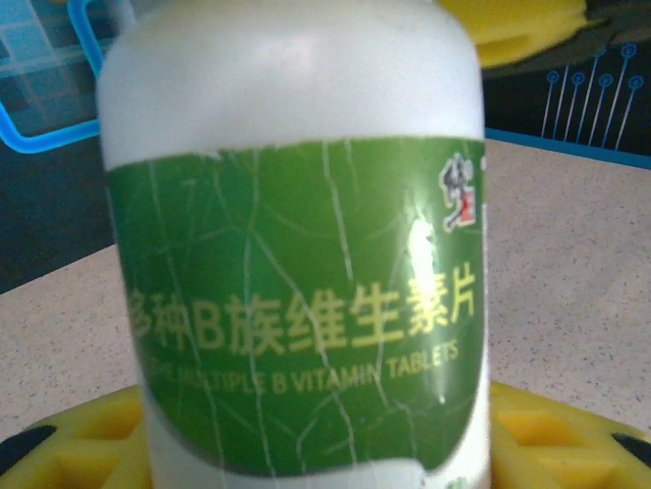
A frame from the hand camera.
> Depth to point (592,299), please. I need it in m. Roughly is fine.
0.34 metres
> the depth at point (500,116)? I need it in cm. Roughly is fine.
71 centimetres
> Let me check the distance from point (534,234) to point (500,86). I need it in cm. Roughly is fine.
37 centimetres
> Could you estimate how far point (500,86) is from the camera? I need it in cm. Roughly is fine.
68 centimetres
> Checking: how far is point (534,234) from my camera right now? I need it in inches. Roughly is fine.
17 inches
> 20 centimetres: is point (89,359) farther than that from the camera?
Yes
